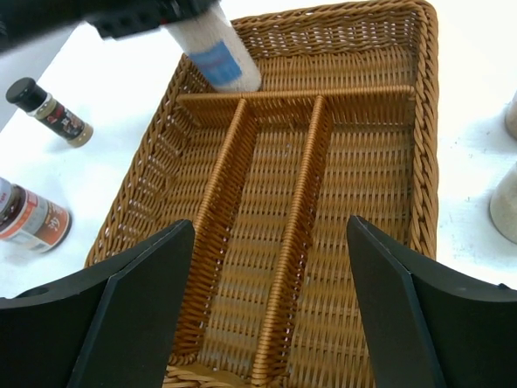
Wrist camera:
<question>Can you tell me the distance from the gripper's fingers to the blue-labelled bottle near x=213, y=49? Answer in millimeters. Digits only.</question>
<answer>253</answer>
<question>From this vantage point, how far off is the red-labelled jar near x=27, y=218? Answer in millimeters. Digits only.</question>
<answer>379</answer>
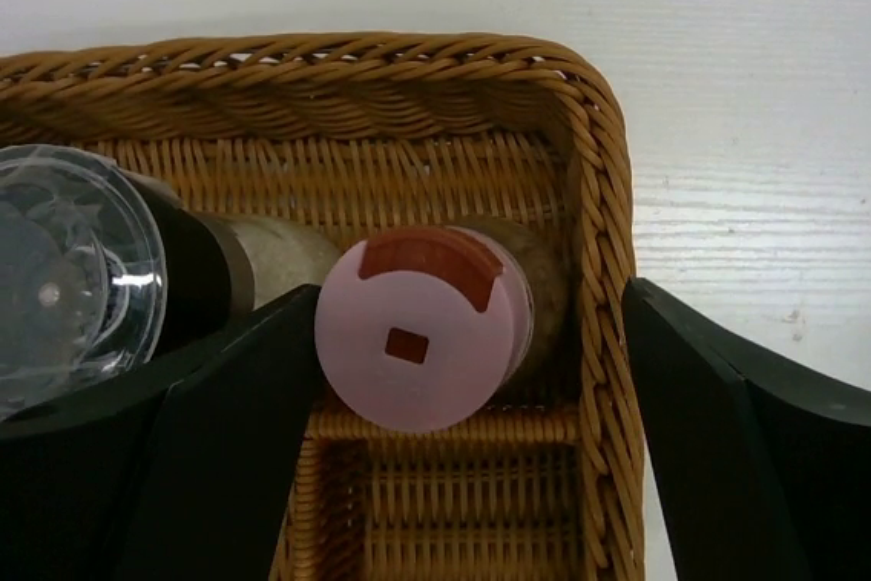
<question>Can you tell me the distance from the gripper's fingers to the pink-capped jar near x=422, y=328? Answer in millimeters. Digits only.</question>
<answer>18</answer>
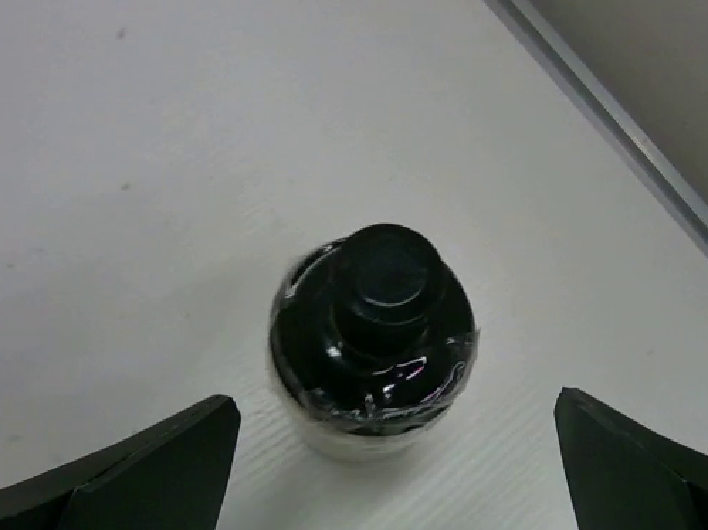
<question>Can you tell me the distance from the gripper's fingers to the black-capped bottle near x=383, y=294? Answer in millimeters. Digits only.</question>
<answer>40</answer>
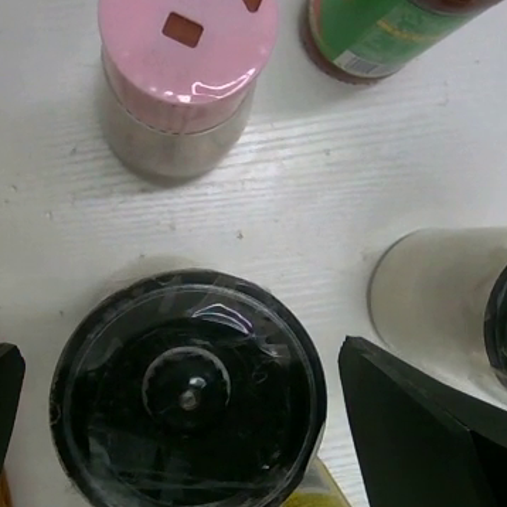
<question>Can you tell me the distance from the gripper's fingers to the green-labelled bottle near x=387, y=2? Answer in millimeters. Digits only.</question>
<answer>133</answer>
